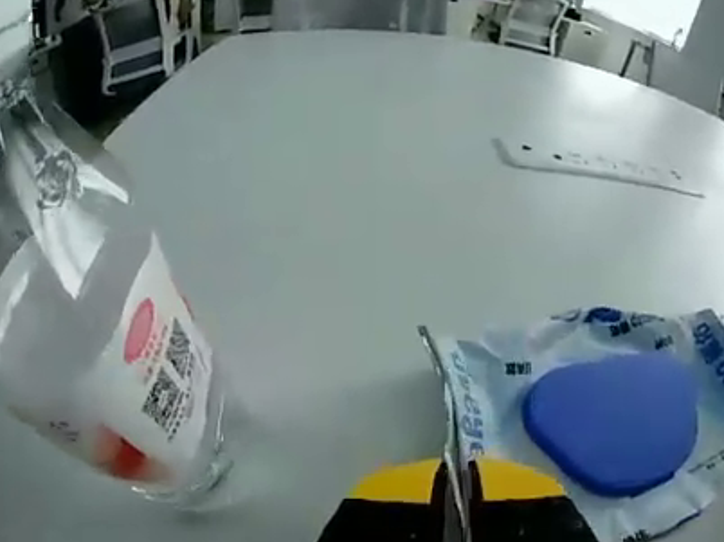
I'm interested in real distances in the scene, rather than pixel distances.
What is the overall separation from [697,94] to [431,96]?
53.57 inches

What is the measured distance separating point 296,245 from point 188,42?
2485 mm

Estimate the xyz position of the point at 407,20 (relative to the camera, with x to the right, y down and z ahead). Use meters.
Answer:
(0.070, -0.597, 0.767)

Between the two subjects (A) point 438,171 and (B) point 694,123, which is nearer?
(A) point 438,171

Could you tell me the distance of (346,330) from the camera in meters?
0.193

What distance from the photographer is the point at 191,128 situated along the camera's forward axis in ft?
1.197

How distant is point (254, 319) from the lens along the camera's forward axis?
0.197 meters

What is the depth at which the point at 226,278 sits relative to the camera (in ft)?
0.713

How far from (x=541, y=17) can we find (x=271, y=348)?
325.7 centimetres

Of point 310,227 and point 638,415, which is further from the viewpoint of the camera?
point 310,227

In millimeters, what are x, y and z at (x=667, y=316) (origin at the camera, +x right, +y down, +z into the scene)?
(205, 29, 196)

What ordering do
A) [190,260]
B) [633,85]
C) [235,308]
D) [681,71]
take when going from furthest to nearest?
[681,71]
[633,85]
[190,260]
[235,308]

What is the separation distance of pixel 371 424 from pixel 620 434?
11.7 centimetres

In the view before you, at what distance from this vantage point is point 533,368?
16.4 centimetres

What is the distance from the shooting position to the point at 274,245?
23.6 cm

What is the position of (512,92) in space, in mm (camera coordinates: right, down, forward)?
(202, -264, 479)

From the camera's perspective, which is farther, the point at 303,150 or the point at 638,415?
the point at 303,150

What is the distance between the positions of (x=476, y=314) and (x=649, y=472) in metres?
0.125

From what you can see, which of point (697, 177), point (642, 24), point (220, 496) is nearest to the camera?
point (220, 496)

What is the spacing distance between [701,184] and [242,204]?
0.546m

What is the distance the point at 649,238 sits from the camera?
256 mm

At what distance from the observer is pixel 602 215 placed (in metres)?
0.273

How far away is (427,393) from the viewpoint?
0.168 m
